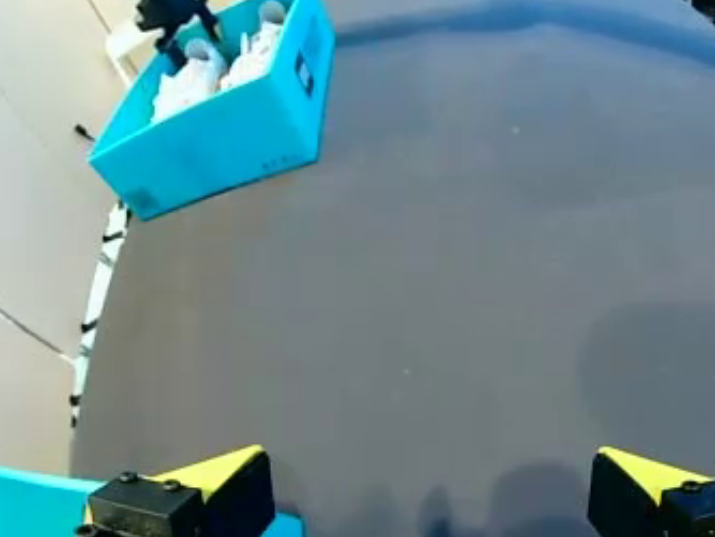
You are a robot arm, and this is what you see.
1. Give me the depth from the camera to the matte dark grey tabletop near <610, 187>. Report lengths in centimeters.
Somewhere near 39.2 cm.
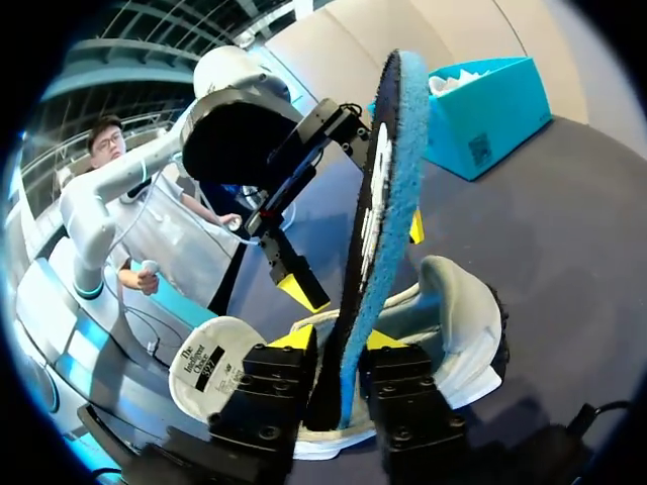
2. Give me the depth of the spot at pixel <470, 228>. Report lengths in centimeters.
Somewhere near 22.9 cm.
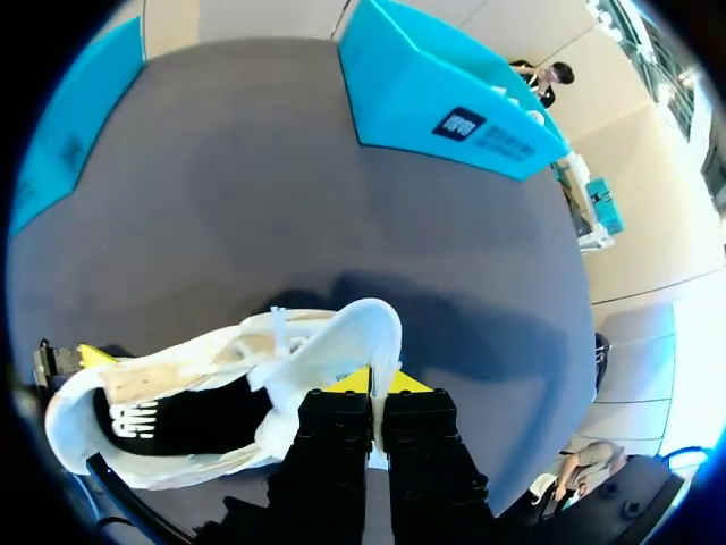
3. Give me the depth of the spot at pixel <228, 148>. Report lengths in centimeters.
Somewhere near 18.8 cm.
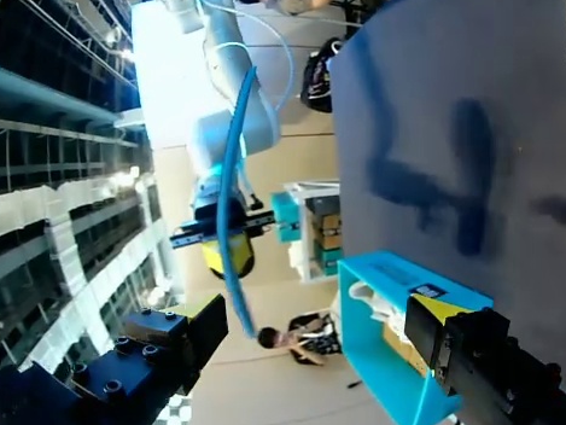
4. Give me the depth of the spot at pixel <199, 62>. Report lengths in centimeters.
Somewhere near 146.6 cm.
